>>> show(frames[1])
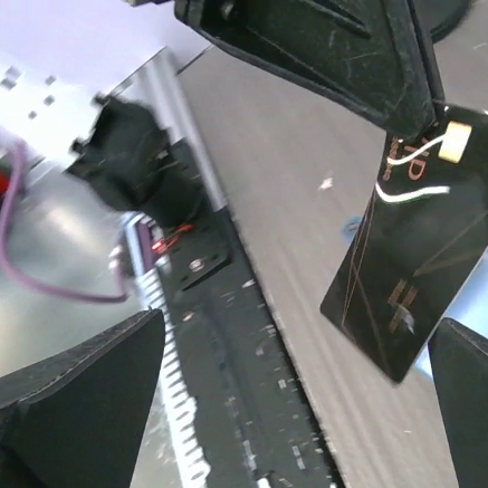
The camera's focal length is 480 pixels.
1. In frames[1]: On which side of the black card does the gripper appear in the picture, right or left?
Left.
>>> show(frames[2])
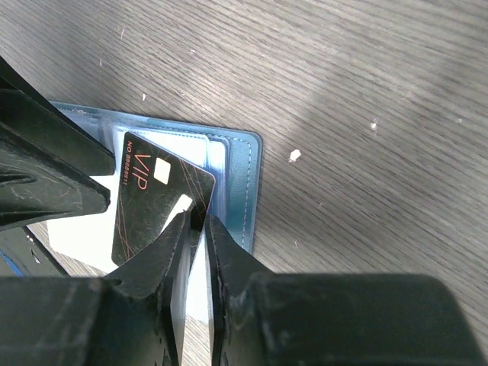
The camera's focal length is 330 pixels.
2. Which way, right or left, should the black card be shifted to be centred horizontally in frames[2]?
Right.
